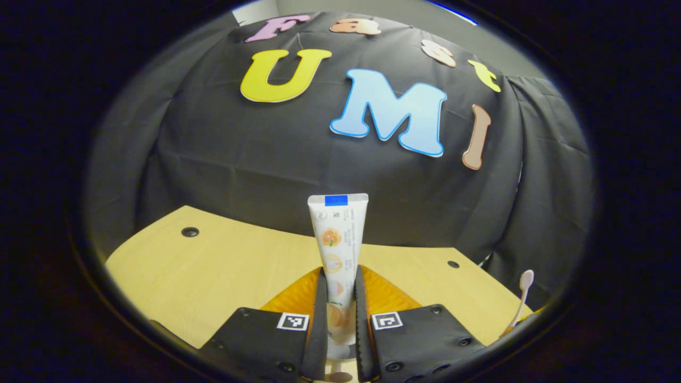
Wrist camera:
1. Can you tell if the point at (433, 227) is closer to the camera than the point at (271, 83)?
no
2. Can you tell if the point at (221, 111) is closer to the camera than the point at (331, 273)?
no
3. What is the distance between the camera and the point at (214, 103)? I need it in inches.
around 14.9 in
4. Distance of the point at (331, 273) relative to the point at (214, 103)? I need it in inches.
around 25.9 in
